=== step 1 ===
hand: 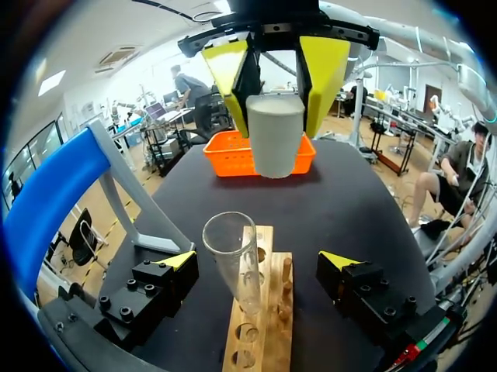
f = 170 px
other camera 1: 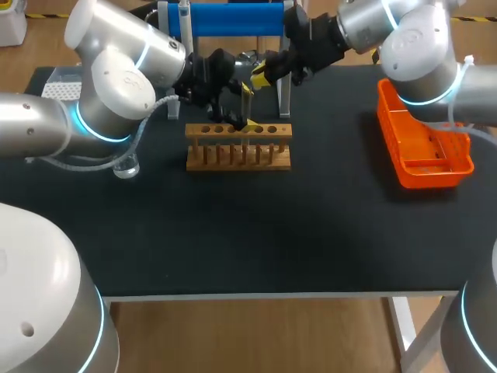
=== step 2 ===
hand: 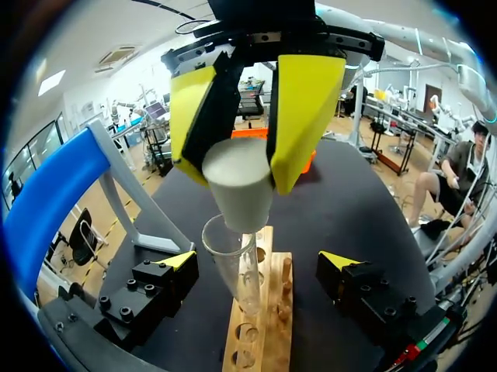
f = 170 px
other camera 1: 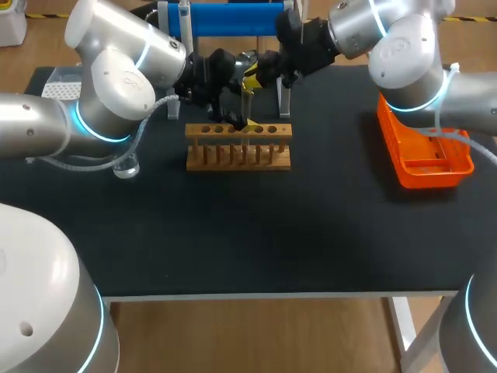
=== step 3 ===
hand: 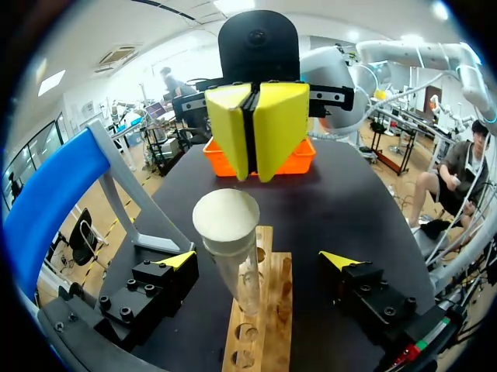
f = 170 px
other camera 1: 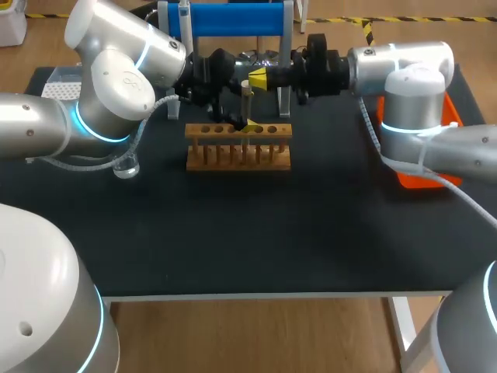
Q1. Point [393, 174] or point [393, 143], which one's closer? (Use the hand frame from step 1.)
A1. point [393, 174]

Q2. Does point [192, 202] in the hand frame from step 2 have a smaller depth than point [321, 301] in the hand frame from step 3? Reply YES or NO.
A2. NO

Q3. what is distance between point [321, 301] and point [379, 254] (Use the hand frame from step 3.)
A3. 14.9 centimetres

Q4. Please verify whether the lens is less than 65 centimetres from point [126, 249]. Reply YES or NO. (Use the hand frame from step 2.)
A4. YES

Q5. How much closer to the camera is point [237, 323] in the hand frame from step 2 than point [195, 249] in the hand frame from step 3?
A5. 16.6 centimetres

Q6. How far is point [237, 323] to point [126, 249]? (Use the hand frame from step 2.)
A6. 32.7 centimetres

